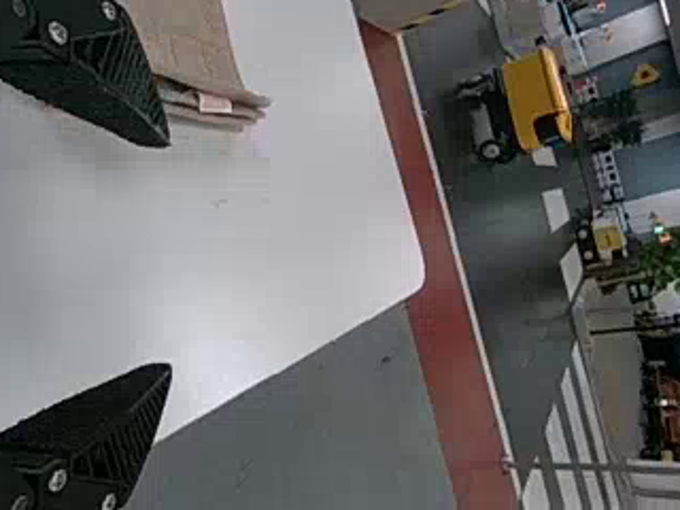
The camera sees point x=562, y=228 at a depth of 680cm.
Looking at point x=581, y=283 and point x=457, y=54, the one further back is point x=581, y=283.
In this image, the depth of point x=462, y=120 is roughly 395cm.
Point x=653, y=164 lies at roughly 1195cm from the camera.
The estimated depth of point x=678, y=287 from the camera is 746cm.
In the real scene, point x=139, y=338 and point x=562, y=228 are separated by 739cm, point to point.
